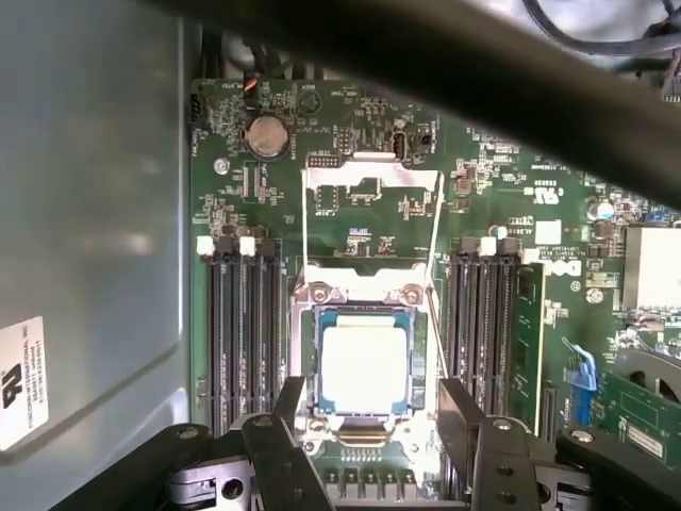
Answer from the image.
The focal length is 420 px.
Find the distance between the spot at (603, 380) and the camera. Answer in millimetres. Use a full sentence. The camera is separated from the spot at (603, 380) by 201 mm.
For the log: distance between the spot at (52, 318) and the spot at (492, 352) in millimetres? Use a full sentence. The distance of the spot at (52, 318) from the spot at (492, 352) is about 190 mm.
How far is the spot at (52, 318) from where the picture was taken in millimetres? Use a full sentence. The camera is separated from the spot at (52, 318) by 116 mm.
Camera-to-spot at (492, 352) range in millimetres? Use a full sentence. Looking through the camera, the spot at (492, 352) is about 216 mm away.
